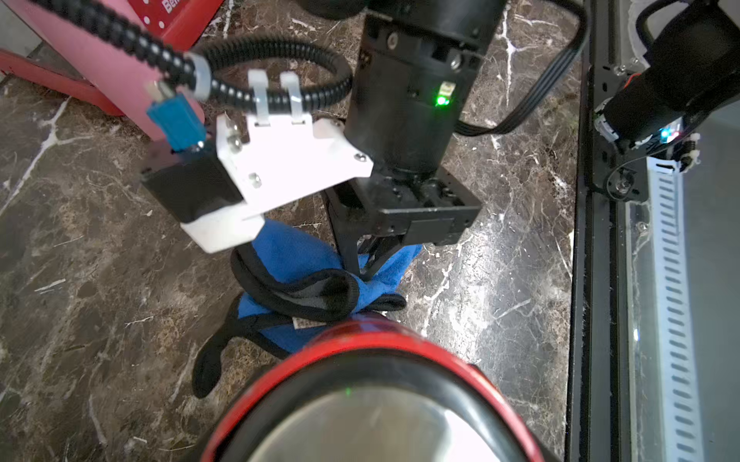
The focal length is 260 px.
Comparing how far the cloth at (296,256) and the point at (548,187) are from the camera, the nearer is the cloth at (296,256).
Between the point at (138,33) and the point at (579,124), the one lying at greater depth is the point at (579,124).
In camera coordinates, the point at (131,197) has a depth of 28.3 cm.
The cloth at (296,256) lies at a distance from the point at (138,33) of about 13.6 cm.
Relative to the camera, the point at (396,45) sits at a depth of 10.2 cm.
